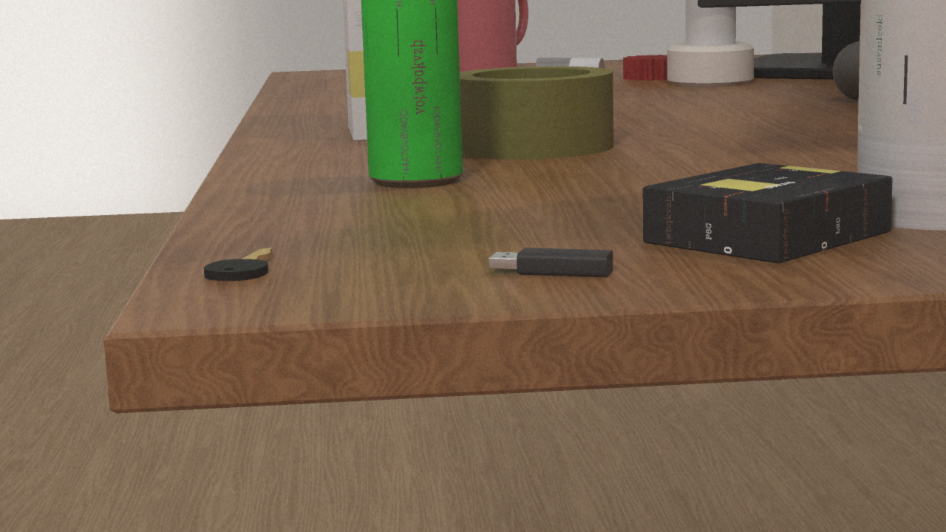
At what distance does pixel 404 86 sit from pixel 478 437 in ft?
7.15

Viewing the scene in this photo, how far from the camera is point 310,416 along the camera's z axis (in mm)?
3129

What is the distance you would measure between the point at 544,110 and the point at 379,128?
0.14 meters

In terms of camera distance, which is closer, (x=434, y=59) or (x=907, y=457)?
(x=434, y=59)

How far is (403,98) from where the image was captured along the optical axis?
2.716ft

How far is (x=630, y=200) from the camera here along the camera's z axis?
2.565ft

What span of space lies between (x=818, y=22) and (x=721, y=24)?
5.18 m

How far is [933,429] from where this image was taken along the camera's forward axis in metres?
2.93

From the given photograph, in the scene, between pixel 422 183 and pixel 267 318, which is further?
pixel 422 183

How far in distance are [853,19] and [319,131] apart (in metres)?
0.57

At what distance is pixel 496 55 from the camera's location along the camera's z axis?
1.55 meters

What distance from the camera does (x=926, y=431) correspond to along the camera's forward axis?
2.92 m

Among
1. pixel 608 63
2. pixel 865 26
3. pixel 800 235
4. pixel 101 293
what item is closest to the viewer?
pixel 800 235

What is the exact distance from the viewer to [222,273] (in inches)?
24.49

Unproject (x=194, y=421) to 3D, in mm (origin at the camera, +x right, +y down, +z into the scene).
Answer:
(-568, 318, 3118)

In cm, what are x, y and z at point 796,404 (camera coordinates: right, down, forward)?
(65.8, 28.2, 311.1)

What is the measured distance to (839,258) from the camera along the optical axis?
2.069ft

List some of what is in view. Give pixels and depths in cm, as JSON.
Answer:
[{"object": "box", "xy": [767, 211], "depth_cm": 62.3}, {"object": "gear", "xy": [645, 67], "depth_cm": 141.7}]
